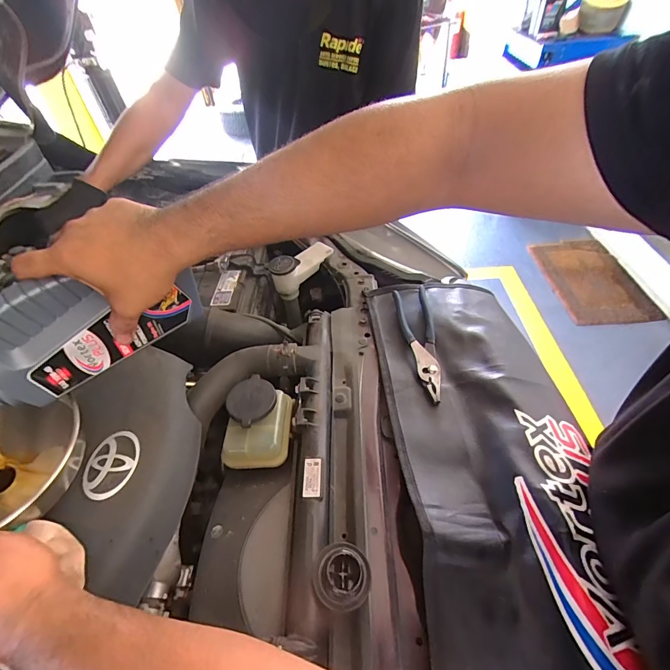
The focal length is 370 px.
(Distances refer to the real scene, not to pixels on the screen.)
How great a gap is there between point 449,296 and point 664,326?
5.905 ft

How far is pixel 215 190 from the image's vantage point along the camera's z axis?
28.8cm

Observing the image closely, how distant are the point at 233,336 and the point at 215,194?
33.2cm

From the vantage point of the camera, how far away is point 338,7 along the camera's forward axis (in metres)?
0.65

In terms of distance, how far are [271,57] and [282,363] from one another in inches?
25.44

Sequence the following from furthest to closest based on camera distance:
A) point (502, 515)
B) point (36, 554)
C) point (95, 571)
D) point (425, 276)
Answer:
point (425, 276), point (502, 515), point (95, 571), point (36, 554)

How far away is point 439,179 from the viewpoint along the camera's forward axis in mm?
273

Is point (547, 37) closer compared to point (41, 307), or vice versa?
point (41, 307)

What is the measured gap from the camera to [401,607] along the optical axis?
0.36 m

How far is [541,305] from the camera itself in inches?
76.70

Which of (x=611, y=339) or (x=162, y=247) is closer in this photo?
(x=162, y=247)

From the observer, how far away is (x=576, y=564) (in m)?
0.34

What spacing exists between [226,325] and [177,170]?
1.718ft

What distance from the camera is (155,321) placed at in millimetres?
393

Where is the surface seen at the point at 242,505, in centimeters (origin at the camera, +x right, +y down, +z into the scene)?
(-11.1, 20.4, 43.9)

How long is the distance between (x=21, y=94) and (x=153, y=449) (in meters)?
0.76

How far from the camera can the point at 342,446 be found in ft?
1.53

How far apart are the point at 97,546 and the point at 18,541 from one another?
0.261ft

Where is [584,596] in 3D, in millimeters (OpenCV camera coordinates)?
(222, 232, 326)

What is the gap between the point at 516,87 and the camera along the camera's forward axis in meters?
0.24

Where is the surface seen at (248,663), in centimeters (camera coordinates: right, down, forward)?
(-5.4, 20.5, 22.9)

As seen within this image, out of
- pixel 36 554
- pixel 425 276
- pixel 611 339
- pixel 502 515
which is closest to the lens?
pixel 36 554
